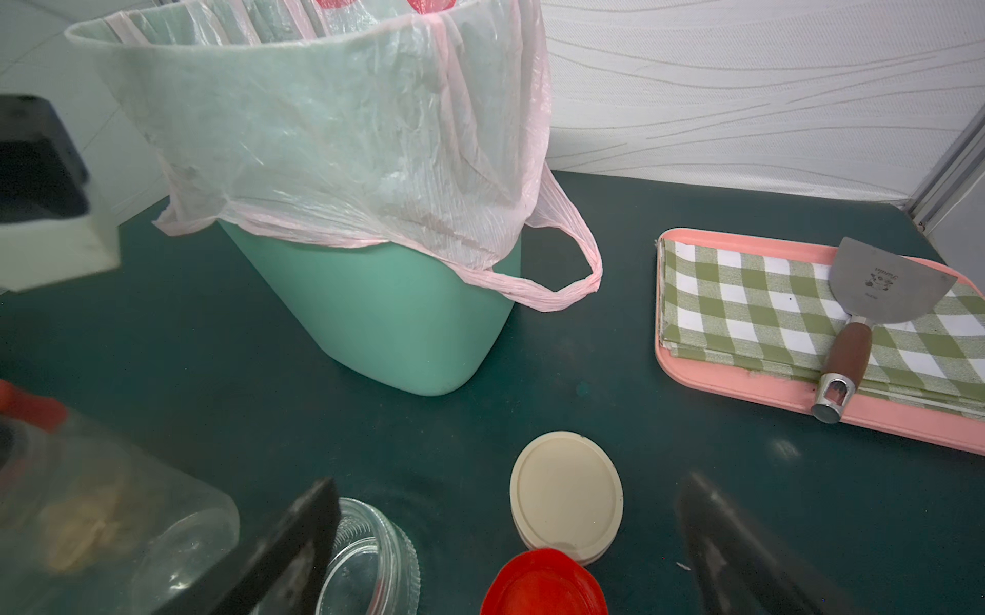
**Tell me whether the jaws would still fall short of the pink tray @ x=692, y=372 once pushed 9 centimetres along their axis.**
Yes

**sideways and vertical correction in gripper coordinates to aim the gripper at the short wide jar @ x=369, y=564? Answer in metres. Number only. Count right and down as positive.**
-0.095, 0.172

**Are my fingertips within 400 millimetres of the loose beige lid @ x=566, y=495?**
Yes

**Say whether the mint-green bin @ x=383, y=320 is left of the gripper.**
Yes

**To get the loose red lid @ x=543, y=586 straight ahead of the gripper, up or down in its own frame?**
down

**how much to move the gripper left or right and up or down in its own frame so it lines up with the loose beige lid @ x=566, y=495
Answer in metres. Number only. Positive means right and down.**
0.042, 0.139

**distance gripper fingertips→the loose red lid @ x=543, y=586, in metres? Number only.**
0.162

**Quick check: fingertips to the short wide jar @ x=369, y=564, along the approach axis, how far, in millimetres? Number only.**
74

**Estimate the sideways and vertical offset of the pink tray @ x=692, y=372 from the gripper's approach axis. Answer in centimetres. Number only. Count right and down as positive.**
17.1, 11.1

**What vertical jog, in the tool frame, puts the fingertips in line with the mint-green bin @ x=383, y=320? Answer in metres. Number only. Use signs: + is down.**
0.035

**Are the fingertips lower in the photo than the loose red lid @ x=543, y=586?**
No

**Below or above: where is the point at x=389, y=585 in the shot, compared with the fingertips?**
Below

